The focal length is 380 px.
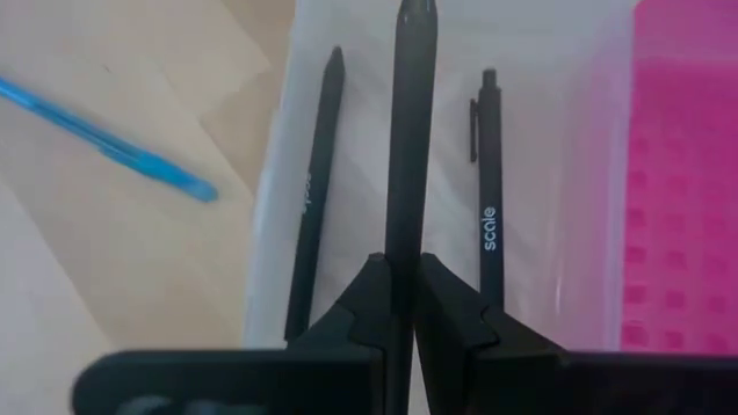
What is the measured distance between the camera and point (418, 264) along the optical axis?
0.090m

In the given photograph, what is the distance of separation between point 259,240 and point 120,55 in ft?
0.402

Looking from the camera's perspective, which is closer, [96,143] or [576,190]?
[576,190]

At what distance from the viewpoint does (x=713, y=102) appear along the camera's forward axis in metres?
0.168

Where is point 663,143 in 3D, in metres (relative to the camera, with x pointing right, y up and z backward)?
(0.132, 0.029, -0.167)

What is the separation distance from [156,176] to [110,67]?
0.217 feet

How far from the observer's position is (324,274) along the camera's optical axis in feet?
0.530

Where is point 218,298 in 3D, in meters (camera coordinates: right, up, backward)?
(-0.064, -0.039, -0.159)

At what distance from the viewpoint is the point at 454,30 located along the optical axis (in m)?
0.171

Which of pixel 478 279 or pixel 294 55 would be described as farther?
pixel 294 55

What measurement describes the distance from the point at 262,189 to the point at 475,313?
0.406 ft

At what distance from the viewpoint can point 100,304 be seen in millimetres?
162

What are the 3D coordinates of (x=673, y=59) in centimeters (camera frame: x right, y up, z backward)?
(14.0, 6.8, -17.1)

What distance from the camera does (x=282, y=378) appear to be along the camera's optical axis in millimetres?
35

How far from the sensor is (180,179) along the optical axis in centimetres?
17.0

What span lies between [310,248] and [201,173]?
6.2cm

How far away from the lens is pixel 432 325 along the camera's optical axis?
7.7cm

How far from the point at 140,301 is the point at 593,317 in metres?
0.185

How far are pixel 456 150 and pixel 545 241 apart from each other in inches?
2.06

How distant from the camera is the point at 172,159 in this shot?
0.174 m
